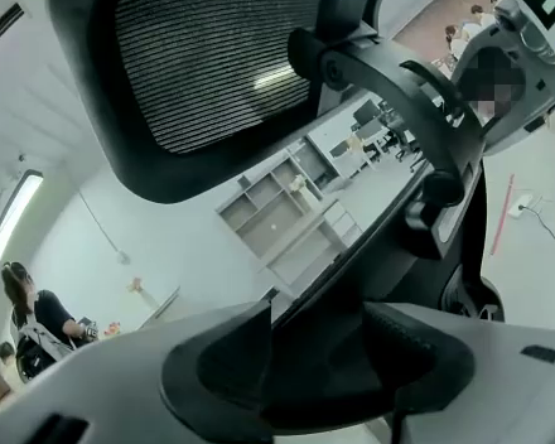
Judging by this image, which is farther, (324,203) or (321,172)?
(321,172)

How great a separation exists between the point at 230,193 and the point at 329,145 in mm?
3972

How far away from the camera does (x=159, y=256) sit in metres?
1.73

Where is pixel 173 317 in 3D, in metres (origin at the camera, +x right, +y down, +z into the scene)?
(-0.818, 0.723, 1.365)

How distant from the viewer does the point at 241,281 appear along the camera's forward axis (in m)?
1.82

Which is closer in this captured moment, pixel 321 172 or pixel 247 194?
pixel 247 194

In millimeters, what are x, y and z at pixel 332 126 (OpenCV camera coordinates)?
(1454, -2685, 4790)

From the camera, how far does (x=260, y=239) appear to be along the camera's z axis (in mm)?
1879

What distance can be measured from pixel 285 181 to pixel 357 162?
156.57 inches

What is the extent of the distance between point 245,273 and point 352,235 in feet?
3.52

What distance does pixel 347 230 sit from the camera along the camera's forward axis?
1.65 metres

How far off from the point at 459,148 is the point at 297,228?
1618 millimetres

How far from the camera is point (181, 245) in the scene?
175.8 centimetres

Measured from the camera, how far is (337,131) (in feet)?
15.78

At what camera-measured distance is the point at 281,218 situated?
191.2 cm

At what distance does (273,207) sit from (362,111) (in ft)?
9.03

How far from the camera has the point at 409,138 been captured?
1.99 metres

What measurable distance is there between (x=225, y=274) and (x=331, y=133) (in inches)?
183.08

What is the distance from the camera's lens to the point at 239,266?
182.1 cm

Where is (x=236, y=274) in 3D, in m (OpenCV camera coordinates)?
(-0.395, 0.494, 1.817)
